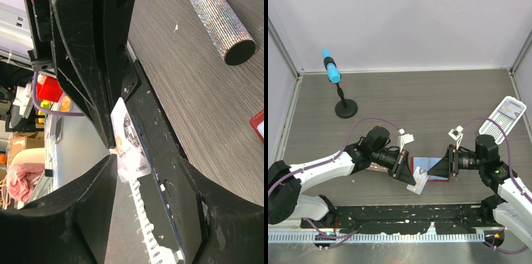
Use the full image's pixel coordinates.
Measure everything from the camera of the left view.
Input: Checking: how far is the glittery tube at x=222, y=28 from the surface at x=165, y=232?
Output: Approximately 276 millimetres
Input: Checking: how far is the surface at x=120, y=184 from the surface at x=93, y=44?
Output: Approximately 330 millimetres
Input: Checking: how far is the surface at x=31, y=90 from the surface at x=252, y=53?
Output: Approximately 1352 millimetres
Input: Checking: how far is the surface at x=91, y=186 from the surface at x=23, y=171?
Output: Approximately 1788 millimetres
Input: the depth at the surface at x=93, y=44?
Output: Approximately 163 millimetres
